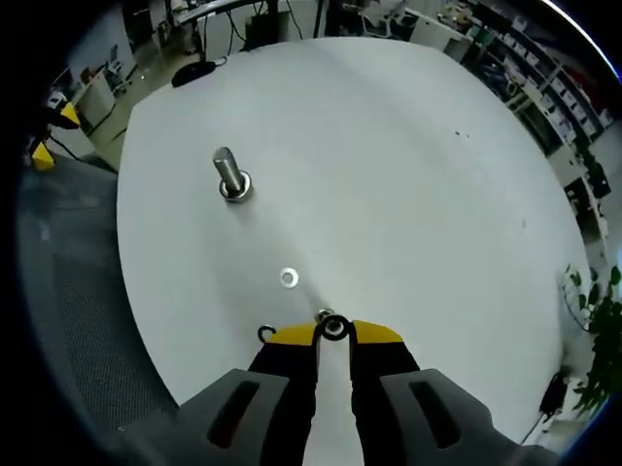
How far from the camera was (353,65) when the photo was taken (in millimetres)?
347

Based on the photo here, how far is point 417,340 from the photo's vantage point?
0.185 m

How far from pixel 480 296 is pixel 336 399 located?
218mm

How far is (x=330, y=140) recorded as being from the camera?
0.836 ft

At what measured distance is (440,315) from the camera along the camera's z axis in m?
0.196

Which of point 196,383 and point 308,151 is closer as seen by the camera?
point 196,383

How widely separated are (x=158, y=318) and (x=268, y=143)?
0.256 m

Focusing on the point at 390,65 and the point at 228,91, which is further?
the point at 390,65

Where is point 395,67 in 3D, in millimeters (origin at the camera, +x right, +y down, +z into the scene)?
(173, -421, 375)

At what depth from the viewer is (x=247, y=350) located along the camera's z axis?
16.5 centimetres

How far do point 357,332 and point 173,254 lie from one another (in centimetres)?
21.1

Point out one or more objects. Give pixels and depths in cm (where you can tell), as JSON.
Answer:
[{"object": "washer", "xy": [333, 327]}, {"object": "white table", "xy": [437, 194], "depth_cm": 24.8}, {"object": "big bolt", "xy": [231, 176], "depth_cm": 17.6}]

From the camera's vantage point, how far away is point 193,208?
20.4 cm

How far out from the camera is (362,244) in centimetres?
21.3

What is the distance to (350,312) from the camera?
0.620ft

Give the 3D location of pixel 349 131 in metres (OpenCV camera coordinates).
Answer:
(0.032, -0.144, 0.264)

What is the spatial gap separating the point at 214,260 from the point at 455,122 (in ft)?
1.579
